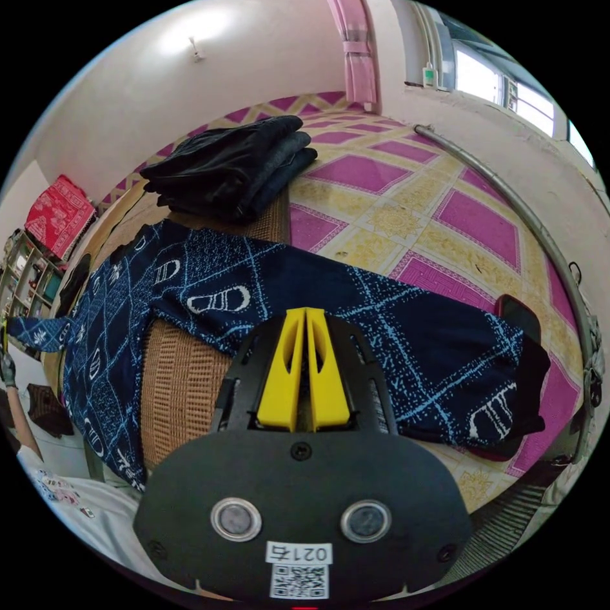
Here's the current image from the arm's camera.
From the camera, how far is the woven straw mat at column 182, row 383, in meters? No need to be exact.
0.17

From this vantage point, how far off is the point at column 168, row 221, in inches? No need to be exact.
12

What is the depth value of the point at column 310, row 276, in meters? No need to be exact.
0.21

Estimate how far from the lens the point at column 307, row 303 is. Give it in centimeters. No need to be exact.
19

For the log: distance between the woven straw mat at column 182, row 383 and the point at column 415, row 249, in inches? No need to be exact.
13

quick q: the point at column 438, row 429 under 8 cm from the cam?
no

